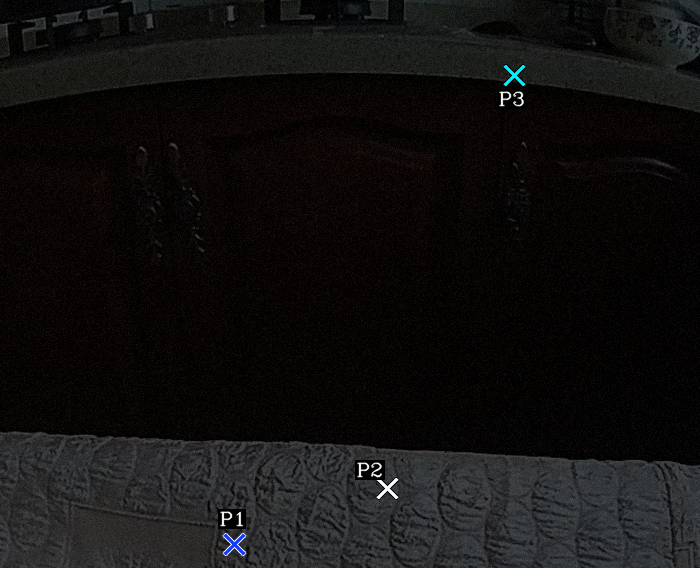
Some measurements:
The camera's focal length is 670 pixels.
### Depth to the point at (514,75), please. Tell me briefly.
Somewhere near 750 millimeters.

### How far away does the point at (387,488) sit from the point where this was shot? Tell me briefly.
Roughly 388 millimeters from the viewpoint.

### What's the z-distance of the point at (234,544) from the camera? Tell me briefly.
It's 372 millimeters away.

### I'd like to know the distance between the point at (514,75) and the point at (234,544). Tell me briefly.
Straight line: 609 millimeters.

